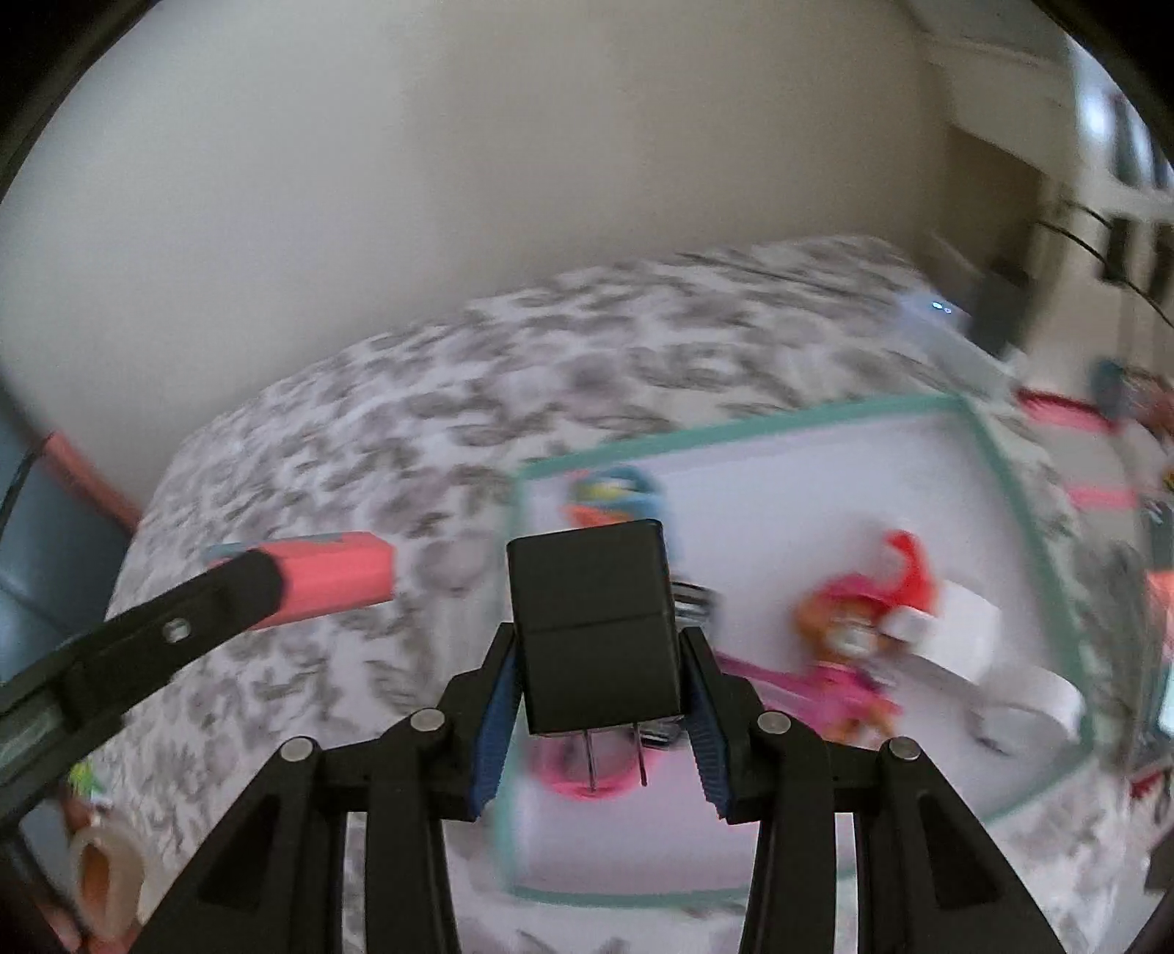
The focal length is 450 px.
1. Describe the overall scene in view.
A black gripper holds a dark, boxy object with two thin metal prongs above a white tray with a green rim. The tray contains several colorful items, including a pink figure and white objects, and rests on a surface covered in a grey and white leafy pattern. A plain pale wall is behind it.
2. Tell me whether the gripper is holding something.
Yes, the gripper is holding a black object.
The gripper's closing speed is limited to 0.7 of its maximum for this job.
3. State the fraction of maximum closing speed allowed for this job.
The closing speed is limited to 0.7 of its maximum.
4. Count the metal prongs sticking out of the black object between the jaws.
Two prongs.
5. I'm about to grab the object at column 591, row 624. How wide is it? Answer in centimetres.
3.6 cm.
